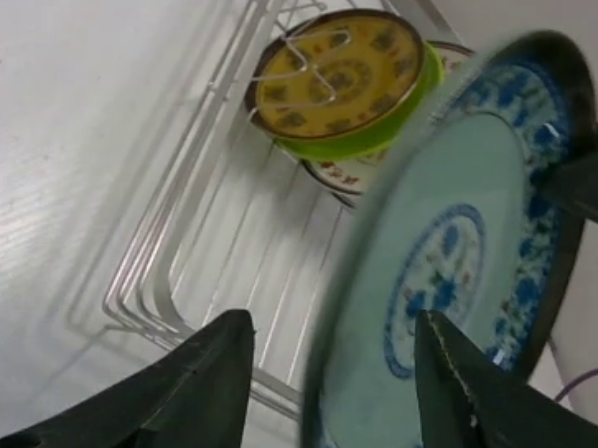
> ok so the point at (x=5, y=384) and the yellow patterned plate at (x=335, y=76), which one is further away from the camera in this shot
The yellow patterned plate at (x=335, y=76)
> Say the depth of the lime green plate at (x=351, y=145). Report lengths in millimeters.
482 mm
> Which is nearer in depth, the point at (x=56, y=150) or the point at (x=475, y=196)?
The point at (x=475, y=196)
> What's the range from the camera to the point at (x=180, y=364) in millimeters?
105 mm
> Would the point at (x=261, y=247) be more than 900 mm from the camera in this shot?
No
